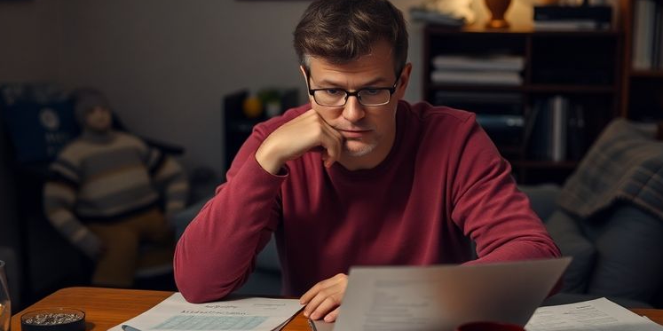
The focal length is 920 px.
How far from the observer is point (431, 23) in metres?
3.73

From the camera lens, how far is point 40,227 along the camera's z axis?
4.04m

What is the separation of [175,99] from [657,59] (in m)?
2.14

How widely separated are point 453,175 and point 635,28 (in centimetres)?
219

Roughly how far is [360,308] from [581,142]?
2837 mm

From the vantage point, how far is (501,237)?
1.53 metres

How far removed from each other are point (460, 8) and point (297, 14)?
2.42 feet

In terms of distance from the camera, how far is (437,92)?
3771 millimetres

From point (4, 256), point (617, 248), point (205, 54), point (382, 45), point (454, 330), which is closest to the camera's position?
point (454, 330)

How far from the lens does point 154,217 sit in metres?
3.73

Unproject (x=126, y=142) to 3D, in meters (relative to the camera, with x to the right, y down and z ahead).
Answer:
(-0.83, -0.09, 3.76)

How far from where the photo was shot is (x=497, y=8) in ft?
12.2

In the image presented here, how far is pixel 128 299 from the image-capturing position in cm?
153

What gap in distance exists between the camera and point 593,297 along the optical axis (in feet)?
7.68

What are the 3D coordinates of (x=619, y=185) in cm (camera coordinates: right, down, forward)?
(76, 5, 244)

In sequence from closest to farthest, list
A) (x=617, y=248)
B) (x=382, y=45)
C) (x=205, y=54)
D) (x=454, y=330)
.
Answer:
(x=454, y=330) → (x=382, y=45) → (x=617, y=248) → (x=205, y=54)

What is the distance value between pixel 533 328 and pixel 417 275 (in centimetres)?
35

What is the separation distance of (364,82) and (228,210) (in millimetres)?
312

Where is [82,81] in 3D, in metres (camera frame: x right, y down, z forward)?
(-1.18, -0.40, 4.37)

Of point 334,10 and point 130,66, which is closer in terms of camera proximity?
point 334,10

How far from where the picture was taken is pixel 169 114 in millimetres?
4341

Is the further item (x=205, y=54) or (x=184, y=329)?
(x=205, y=54)
